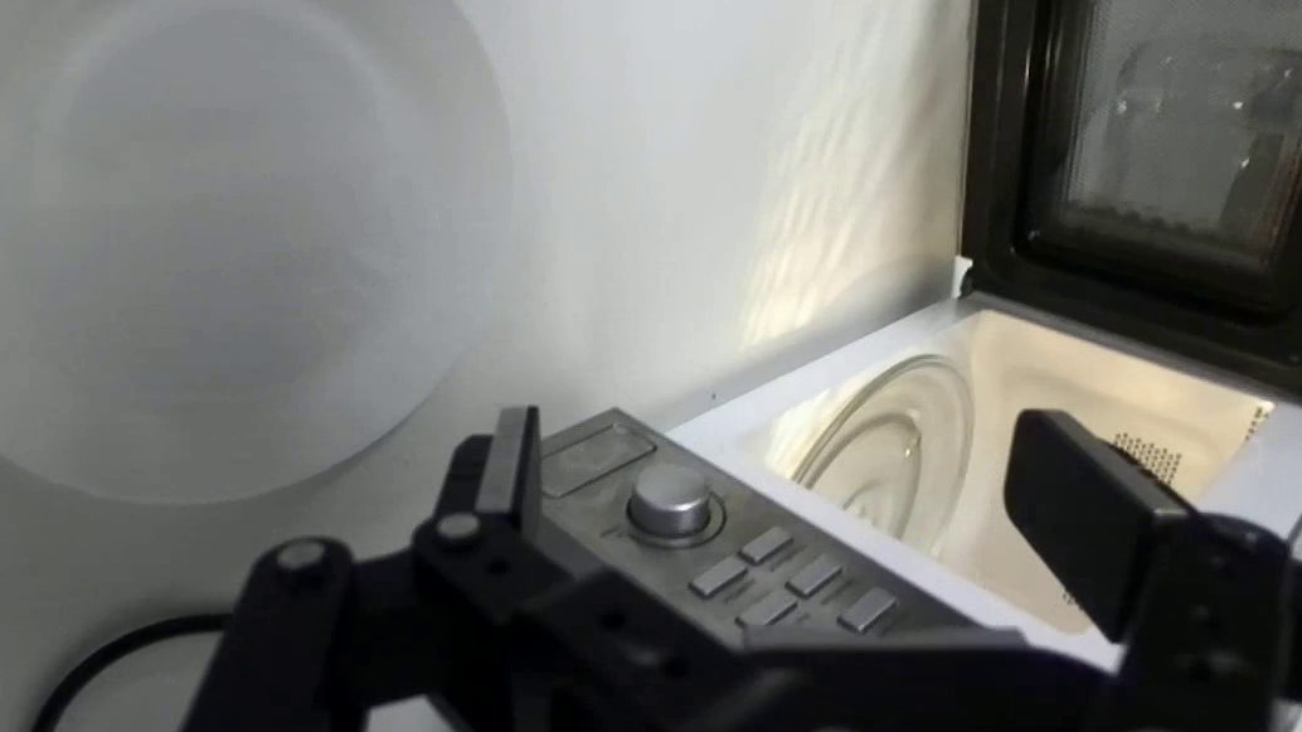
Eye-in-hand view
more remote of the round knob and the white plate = the round knob
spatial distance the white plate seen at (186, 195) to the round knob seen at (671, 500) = 8 in
